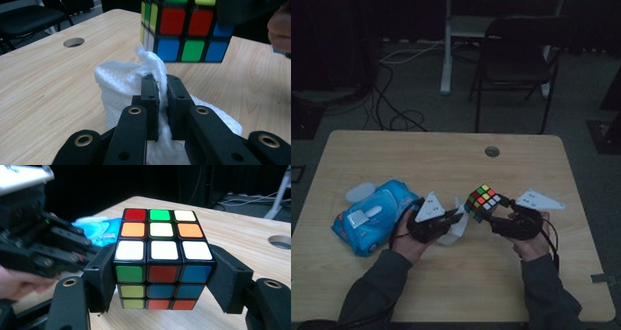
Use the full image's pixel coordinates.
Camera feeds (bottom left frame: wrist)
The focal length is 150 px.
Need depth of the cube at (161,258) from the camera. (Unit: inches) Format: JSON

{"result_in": 2.8}

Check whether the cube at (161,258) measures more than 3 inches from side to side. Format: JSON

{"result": false}

